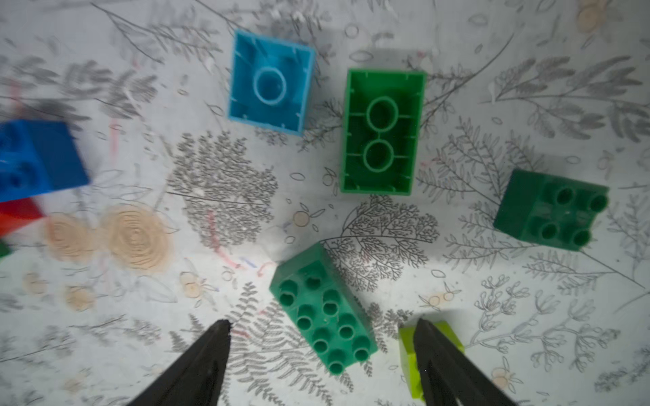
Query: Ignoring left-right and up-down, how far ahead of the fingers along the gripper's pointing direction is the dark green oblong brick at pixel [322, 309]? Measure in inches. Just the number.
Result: 0.8
